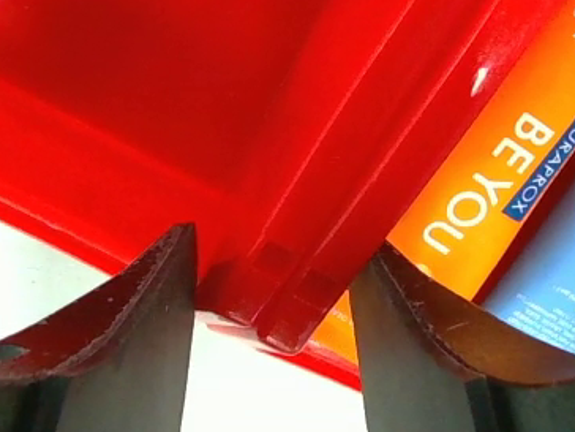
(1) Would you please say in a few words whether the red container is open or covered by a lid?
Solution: Open, with no lid
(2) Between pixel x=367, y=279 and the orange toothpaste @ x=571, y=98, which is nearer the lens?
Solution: pixel x=367, y=279
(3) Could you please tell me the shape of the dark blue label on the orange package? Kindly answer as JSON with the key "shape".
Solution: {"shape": "rectangle"}
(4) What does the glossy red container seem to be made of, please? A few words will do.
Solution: Shiny plastic
